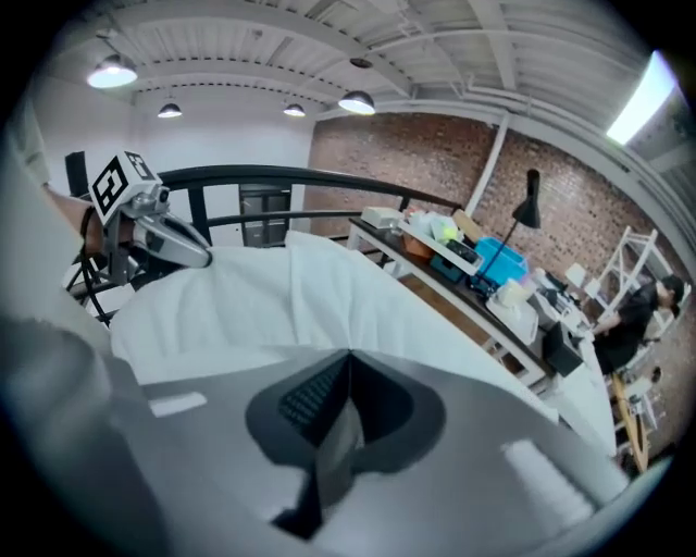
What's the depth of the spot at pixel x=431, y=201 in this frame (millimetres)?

1555 mm.

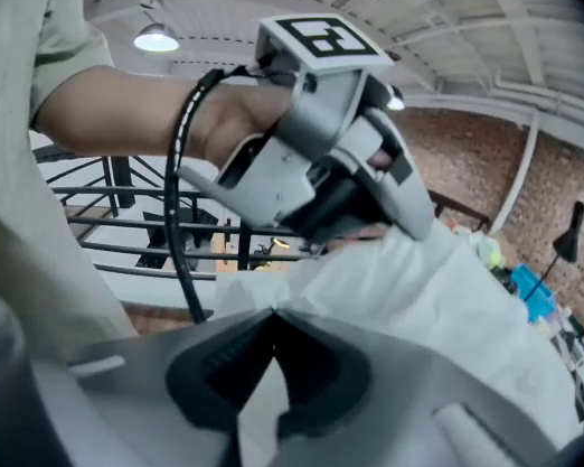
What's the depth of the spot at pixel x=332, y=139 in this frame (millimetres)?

96 mm.

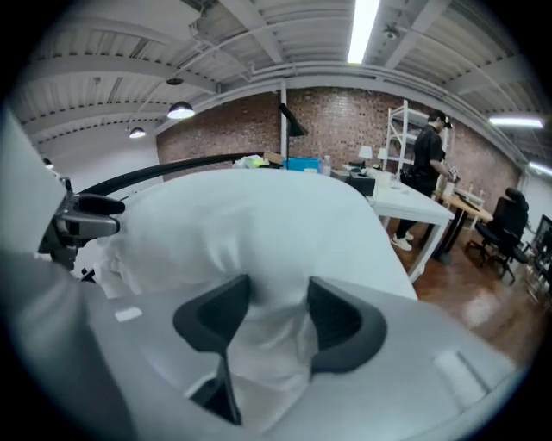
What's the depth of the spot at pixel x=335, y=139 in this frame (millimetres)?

2291 mm.

